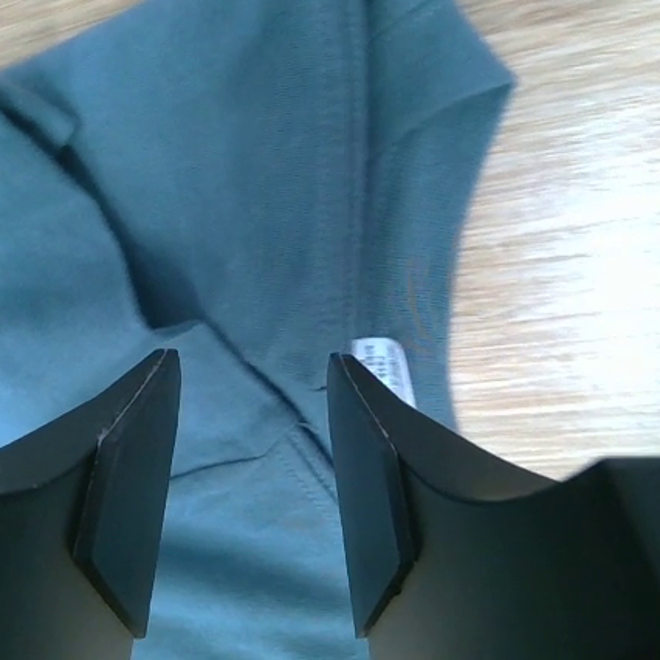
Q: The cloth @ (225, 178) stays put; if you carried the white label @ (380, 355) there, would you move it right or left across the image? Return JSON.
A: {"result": "left"}
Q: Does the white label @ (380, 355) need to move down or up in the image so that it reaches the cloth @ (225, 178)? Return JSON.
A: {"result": "up"}
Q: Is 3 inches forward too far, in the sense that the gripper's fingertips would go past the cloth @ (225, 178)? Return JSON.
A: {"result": true}
